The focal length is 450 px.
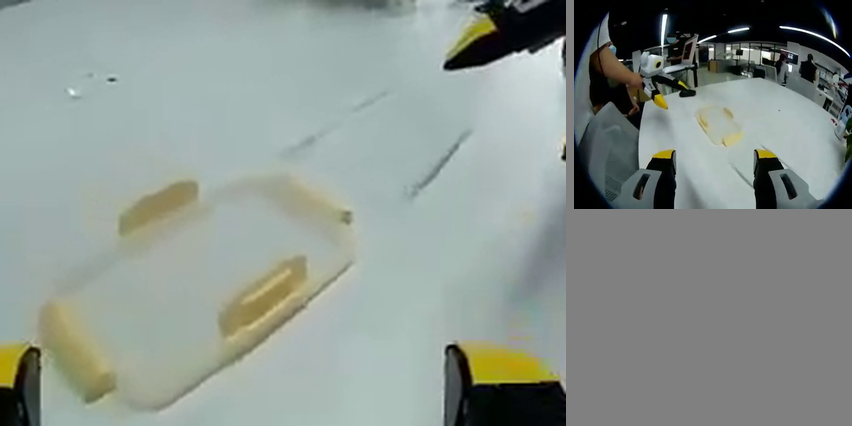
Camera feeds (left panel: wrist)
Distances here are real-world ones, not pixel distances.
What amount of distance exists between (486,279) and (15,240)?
320 mm

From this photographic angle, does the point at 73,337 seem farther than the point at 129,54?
No

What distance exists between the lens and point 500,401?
3.26 inches

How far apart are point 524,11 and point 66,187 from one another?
0.372m

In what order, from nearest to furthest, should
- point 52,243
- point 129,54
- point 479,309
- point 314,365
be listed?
point 314,365 < point 479,309 < point 52,243 < point 129,54

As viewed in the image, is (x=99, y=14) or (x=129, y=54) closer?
(x=129, y=54)

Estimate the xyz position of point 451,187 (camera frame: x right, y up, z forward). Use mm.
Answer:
(136, 17, 348)

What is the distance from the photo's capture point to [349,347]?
0.774 feet

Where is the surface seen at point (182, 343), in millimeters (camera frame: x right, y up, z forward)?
(-53, -71, 233)

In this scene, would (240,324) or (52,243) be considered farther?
(52,243)

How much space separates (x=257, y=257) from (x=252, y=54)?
0.358 m

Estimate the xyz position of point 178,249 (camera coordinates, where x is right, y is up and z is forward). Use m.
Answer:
(-0.067, -0.024, 0.288)

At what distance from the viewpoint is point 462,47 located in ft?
0.929

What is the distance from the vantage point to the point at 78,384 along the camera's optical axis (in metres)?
0.205

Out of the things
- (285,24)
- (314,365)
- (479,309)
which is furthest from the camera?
(285,24)

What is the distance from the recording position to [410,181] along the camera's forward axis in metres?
0.353

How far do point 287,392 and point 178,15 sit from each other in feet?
2.202

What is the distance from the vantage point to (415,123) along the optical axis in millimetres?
426

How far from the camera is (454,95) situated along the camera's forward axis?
1.580 feet

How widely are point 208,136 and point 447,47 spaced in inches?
16.46

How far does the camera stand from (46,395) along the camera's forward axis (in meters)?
0.198

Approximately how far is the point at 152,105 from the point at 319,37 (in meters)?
0.293

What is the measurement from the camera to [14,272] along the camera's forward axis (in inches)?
10.16
